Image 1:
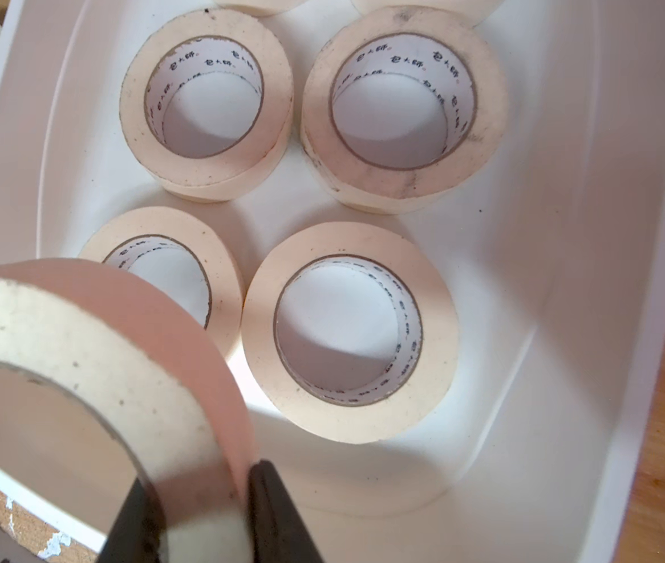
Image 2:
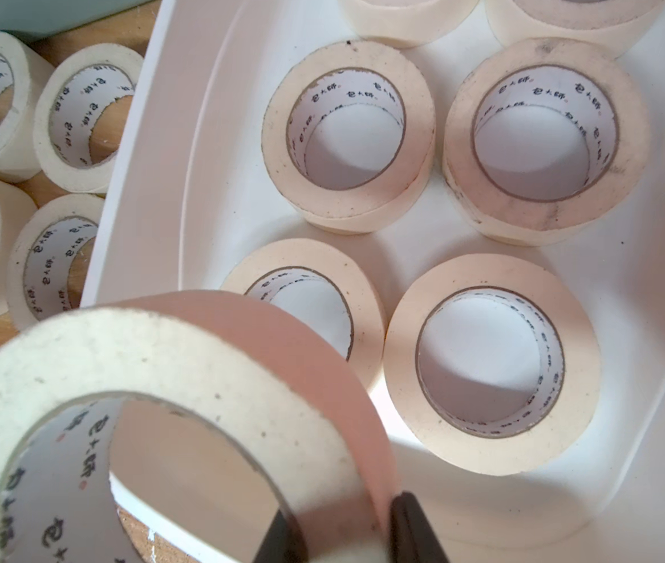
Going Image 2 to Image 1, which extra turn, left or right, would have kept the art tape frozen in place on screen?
left
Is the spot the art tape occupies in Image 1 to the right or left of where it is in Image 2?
left
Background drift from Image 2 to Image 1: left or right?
left
